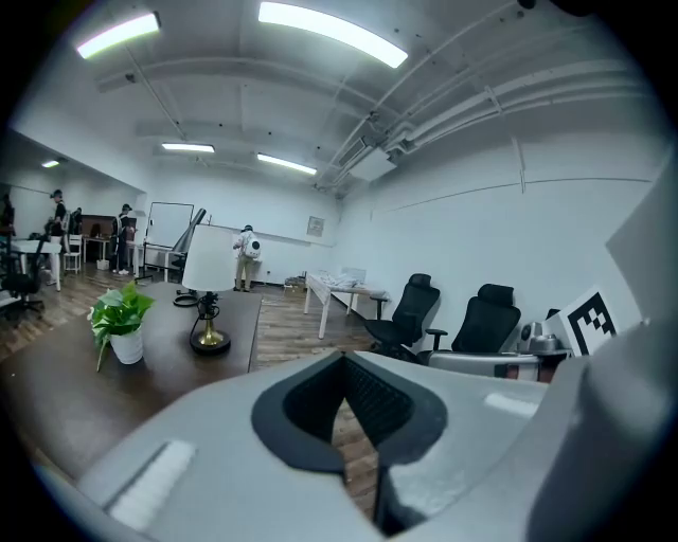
Can you see a lamp? -> yes
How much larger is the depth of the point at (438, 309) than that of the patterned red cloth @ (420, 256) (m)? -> patterned red cloth not found
